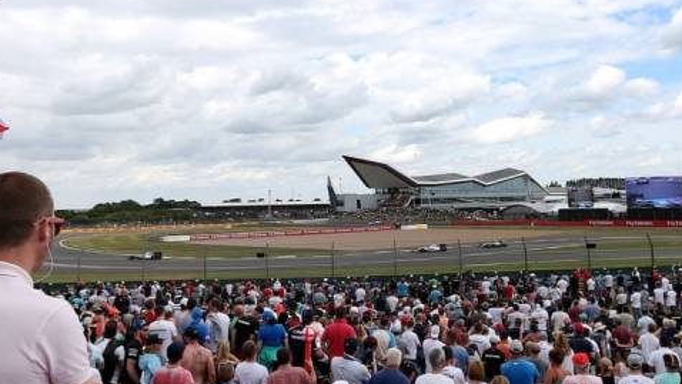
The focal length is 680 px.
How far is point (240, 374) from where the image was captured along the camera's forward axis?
28.1ft

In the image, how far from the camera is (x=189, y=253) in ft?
196

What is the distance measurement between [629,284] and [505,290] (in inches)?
246

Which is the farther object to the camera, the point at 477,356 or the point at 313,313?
the point at 313,313

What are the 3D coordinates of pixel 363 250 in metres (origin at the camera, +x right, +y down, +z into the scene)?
(1.89, 4.94, 57.41)

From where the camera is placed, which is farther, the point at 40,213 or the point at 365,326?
the point at 365,326

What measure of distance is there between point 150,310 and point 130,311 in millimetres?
1646

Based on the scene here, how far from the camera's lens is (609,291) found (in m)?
25.1

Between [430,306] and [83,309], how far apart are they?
10.4 meters

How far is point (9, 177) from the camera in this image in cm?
228

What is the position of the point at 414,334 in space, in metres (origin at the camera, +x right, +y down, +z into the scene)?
(1.34, 2.60, 12.39)

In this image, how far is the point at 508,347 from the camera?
10631mm

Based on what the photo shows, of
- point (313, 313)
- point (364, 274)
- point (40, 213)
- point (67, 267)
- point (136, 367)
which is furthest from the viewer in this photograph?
point (67, 267)

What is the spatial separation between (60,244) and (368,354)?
247 feet

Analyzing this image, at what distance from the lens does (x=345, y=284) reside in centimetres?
2876

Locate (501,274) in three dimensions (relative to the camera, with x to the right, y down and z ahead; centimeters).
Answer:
(816, 420, 3439)

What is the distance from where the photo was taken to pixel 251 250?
5989 centimetres

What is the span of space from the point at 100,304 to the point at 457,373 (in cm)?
1126

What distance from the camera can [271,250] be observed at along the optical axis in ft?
197

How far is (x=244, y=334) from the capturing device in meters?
11.1

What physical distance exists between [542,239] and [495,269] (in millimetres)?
25461

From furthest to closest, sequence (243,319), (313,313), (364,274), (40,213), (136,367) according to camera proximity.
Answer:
1. (364,274)
2. (313,313)
3. (243,319)
4. (136,367)
5. (40,213)
